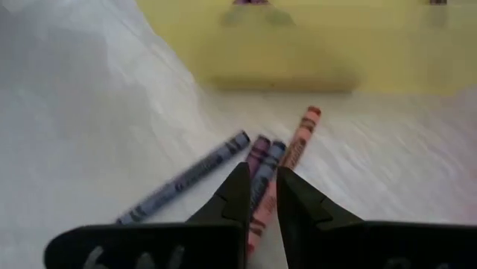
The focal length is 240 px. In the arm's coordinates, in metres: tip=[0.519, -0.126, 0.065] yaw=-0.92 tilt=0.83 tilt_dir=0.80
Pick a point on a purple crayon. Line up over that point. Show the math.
Purple crayon: at (258, 155)
Spot straight below the gripper: (268, 197)
Gap right in the image: about -0.005 m
Gap up in the image: about 0.028 m
Image right, in the arm's axes = (cos(yaw), sin(yaw)) = (cos(-0.92), sin(-0.92)) = (0.606, -0.796)
Image up, in the arm's axes = (-sin(yaw), cos(yaw)) = (0.796, 0.606)
Move = gap right * image right + gap up * image up = -0.005 * (0.606, -0.796) + 0.028 * (0.796, 0.606) = (0.019, 0.021) m
New position = tip + move = (0.519, -0.126) + (0.019, 0.021) = (0.538, -0.105) m
Length of the move = sqrt(0.019^2 + 0.021^2) = 0.028 m
Lined up to begin with (within 0.02 m)? 0.028 >= 0.02, so no
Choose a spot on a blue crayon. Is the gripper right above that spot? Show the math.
Blue crayon: at (273, 155)
Spot straight below the gripper: (268, 197)
Gap right in the image: about 0.004 m
Gap up in the image: about 0.027 m
Image right, in the arm's axes = (cos(yaw), sin(yaw)) = (cos(-0.92), sin(-0.92)) = (0.606, -0.796)
Image up, in the arm's axes = (-sin(yaw), cos(yaw)) = (0.796, 0.606)
Move = gap right * image right + gap up * image up = 0.004 * (0.606, -0.796) + 0.027 * (0.796, 0.606) = (0.024, 0.013) m
New position = tip + move = (0.519, -0.126) + (0.024, 0.013) = (0.543, -0.113) m
Length of the move = sqrt(0.024^2 + 0.013^2) = 0.027 m
Lined up (within 0.02 m)? 0.027 >= 0.02, so no
